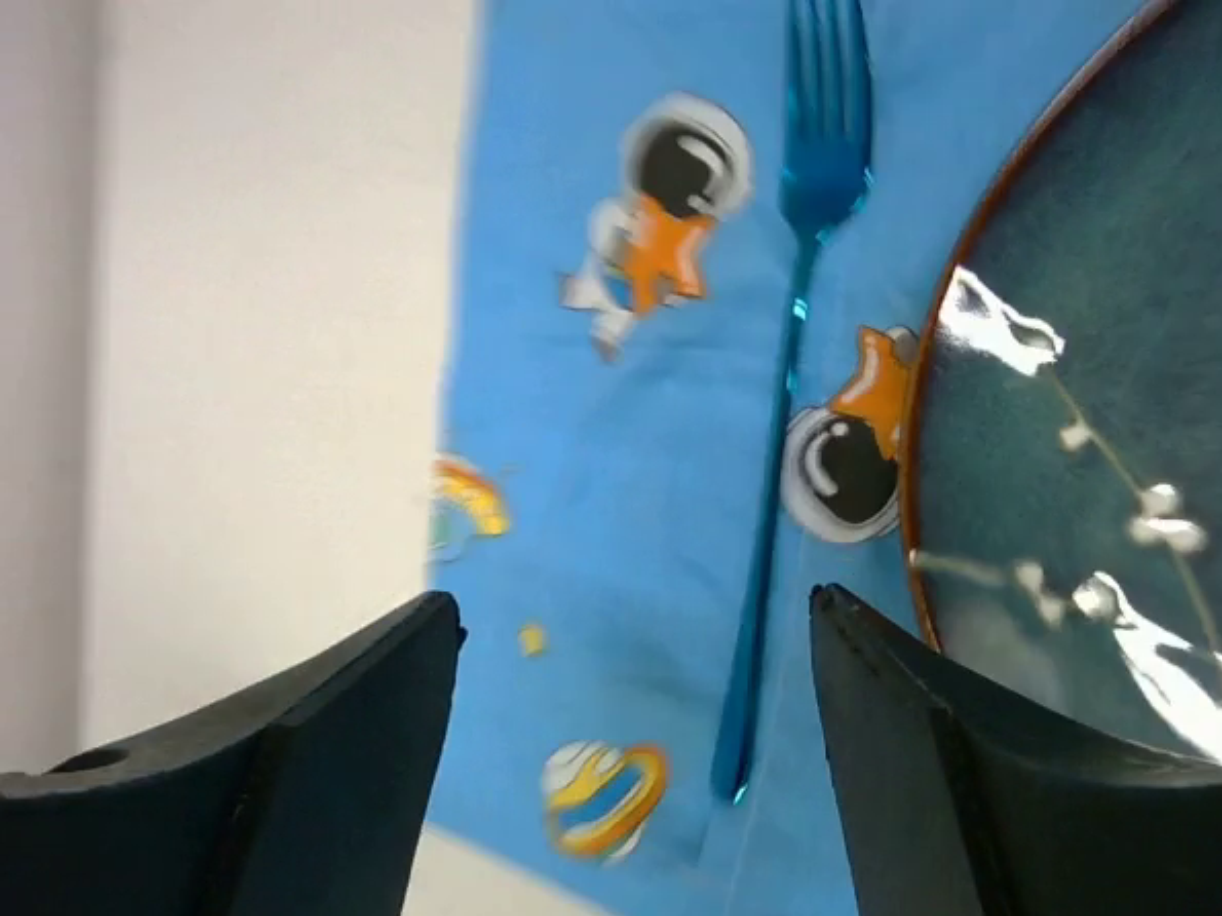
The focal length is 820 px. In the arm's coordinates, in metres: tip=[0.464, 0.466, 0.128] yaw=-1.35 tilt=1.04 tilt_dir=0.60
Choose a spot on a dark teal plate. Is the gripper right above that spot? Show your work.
Dark teal plate: at (1120, 339)
Going straight down, the gripper lands at: (802, 581)
Offset right in the picture ≈ 0.077 m
Offset up in the picture ≈ 0.051 m
Picture right, in the arm's axes = (cos(yaw), sin(yaw)) = (cos(-1.35), sin(-1.35)) = (0.219, -0.976)
Picture up, in the arm's axes = (-sin(yaw), cos(yaw)) = (0.976, 0.219)
Move = offset right · picture right + offset up · picture up = 0.077 · (0.219, -0.976) + 0.051 · (0.976, 0.219) = (0.067, -0.064) m
Goal = tip + move = (0.464, 0.466) + (0.067, -0.064) = (0.531, 0.402) m
Length of the move = √(0.067² + (-0.064)²) = 0.093 m
Lined up (within 0.02 m)? 0.093 ≥ 0.02, so no
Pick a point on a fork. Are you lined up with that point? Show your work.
Fork: at (828, 87)
Going straight down, the gripper lands at: (802, 581)
Offset right in the picture ≈ 0.015 m
Offset up in the picture ≈ 0.127 m
Picture right, in the arm's axes = (cos(yaw), sin(yaw)) = (cos(-1.35), sin(-1.35)) = (0.219, -0.976)
Picture up, in the arm's axes = (-sin(yaw), cos(yaw)) = (0.976, 0.219)
Move = offset right · picture right + offset up · picture up = 0.015 · (0.219, -0.976) + 0.127 · (0.976, 0.219) = (0.127, 0.013) m
Goal = tip + move = (0.464, 0.466) + (0.127, 0.013) = (0.591, 0.479) m
Length of the move = √(0.127² + 0.013²) = 0.128 m
Lined up (within 0.02 m)? 0.128 ≥ 0.02, so no
